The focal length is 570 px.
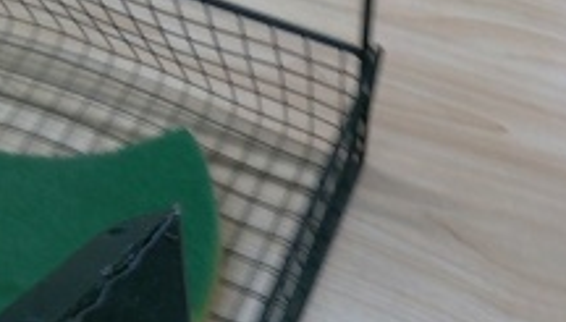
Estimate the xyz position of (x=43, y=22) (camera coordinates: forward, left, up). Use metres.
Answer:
(0.305, 0.114, 0.067)

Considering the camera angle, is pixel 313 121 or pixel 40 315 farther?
pixel 313 121

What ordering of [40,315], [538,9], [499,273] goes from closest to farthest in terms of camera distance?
[40,315]
[499,273]
[538,9]

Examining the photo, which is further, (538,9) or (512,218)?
(538,9)

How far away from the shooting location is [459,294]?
0.724 ft

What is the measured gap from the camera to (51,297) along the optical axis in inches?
2.77

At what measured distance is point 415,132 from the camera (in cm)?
26.4

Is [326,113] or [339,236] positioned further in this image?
[326,113]

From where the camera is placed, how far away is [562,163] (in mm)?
250

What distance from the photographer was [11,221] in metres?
0.250

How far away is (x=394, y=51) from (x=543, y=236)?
0.120m

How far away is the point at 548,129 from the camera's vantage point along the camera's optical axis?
26.1cm

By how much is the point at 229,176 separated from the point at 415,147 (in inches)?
3.34

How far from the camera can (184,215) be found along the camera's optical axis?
0.245 m

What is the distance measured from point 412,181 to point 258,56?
0.100 metres

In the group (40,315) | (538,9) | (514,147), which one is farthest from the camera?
(538,9)

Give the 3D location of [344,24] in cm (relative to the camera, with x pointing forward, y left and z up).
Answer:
(30.1, -3.3, 7.1)

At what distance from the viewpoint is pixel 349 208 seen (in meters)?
0.244

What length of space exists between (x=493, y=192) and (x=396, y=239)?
0.051 metres

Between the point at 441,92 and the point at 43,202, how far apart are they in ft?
0.604

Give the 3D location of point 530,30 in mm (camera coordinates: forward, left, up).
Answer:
(295, -133, 71)

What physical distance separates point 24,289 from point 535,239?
20.7 centimetres

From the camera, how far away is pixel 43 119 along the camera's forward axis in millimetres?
276
